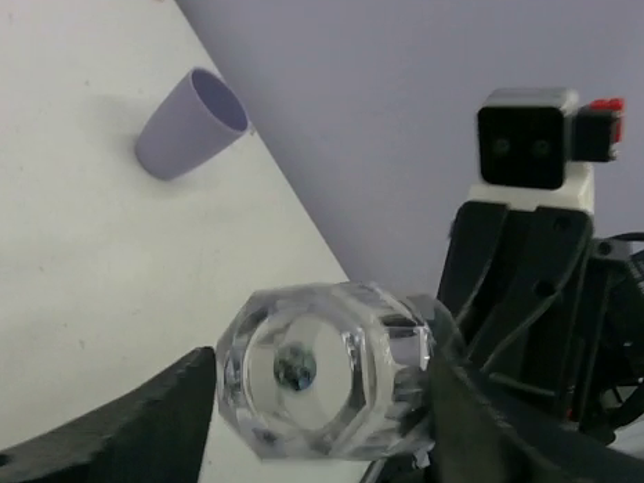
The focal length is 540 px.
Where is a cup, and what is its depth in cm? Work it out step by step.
Pixel: (324, 385)
Edge pixels: (325, 284), (325, 458)
Size in pixels = 458 - 284 = 174 px
Physical size ≈ 5.1 cm
Depth = focal length × physical size / size in pixels = 540 × 5.1 / 174 = 15.8 cm
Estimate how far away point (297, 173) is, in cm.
86.0
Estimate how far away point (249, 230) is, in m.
0.66
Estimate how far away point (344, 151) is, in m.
0.82
